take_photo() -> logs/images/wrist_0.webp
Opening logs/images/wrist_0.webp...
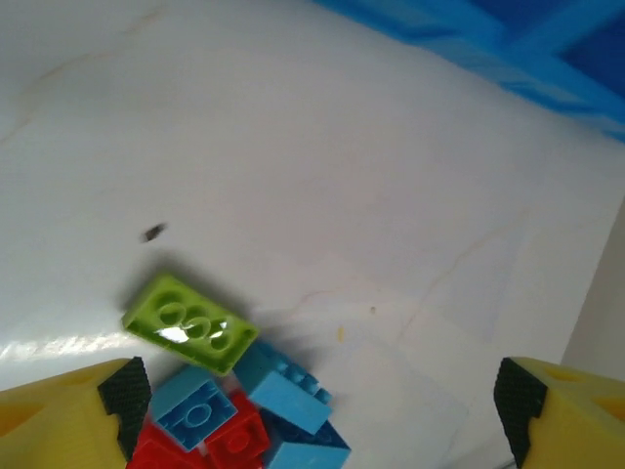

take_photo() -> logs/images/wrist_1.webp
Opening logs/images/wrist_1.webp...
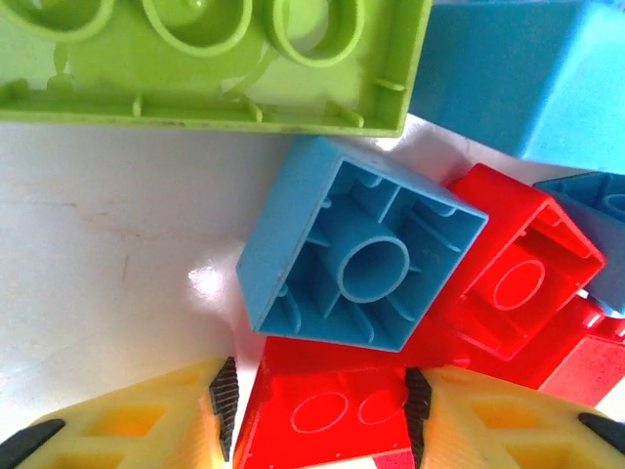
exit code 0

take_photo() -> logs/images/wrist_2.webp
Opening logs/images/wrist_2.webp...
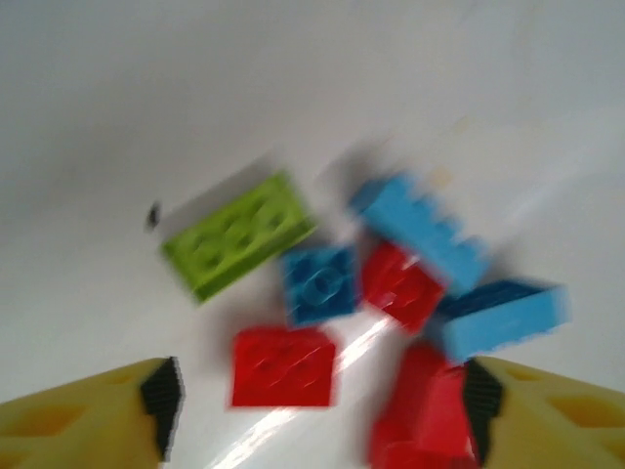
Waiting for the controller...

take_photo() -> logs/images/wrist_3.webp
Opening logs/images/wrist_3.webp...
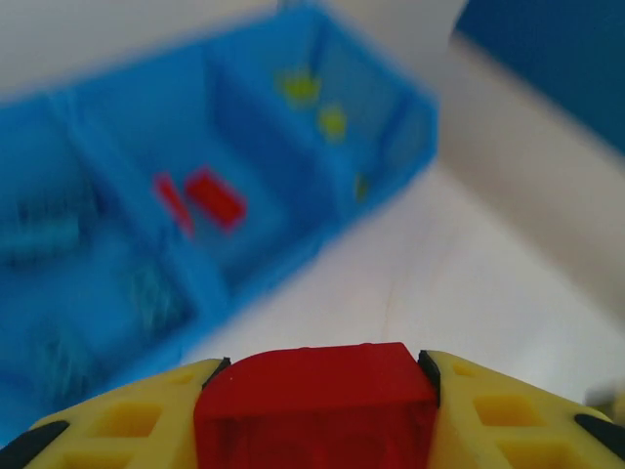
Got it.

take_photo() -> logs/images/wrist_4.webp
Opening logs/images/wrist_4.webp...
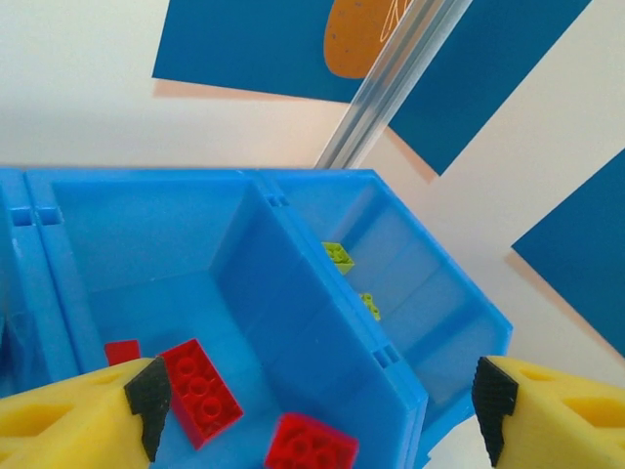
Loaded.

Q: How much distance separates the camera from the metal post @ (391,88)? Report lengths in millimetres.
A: 460 mm.
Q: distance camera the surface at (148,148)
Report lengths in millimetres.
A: 344 mm.
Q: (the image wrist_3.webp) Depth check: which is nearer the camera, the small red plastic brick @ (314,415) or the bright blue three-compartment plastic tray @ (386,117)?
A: The small red plastic brick.
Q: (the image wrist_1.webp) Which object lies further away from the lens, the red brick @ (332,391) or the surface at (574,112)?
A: The red brick @ (332,391).
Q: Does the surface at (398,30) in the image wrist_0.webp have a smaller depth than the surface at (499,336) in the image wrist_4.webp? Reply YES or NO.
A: YES.
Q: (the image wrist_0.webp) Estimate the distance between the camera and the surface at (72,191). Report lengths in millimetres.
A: 158 mm.
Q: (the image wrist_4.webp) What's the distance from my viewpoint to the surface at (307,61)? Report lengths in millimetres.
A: 380 mm.
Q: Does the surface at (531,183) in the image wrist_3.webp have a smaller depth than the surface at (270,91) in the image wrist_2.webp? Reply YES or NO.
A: NO.
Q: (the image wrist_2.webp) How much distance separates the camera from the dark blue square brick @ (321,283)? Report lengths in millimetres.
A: 173 mm.
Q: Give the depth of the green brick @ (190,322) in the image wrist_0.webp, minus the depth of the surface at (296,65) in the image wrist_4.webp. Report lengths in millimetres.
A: -186 mm.
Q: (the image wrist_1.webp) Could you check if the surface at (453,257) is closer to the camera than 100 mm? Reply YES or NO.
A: YES.
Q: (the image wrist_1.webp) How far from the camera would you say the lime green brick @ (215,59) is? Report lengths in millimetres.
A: 56 mm.
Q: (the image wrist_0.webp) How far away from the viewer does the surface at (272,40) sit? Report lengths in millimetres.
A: 181 mm.
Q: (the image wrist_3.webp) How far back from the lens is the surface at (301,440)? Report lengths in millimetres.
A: 69 mm.
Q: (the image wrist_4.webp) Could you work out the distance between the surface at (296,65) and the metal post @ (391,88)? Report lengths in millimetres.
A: 138 mm.
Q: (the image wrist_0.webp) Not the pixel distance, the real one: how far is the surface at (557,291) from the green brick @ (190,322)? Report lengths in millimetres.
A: 405 mm.
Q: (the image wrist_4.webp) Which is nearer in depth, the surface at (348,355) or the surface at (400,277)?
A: The surface at (348,355).
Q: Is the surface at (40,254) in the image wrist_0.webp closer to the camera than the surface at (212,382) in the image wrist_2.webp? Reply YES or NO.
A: YES.
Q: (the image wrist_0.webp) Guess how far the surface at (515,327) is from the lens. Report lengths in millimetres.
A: 397 mm.
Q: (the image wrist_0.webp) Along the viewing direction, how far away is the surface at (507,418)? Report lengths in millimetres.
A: 89 mm.
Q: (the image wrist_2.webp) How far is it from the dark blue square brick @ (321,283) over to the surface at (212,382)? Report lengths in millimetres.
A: 73 mm.
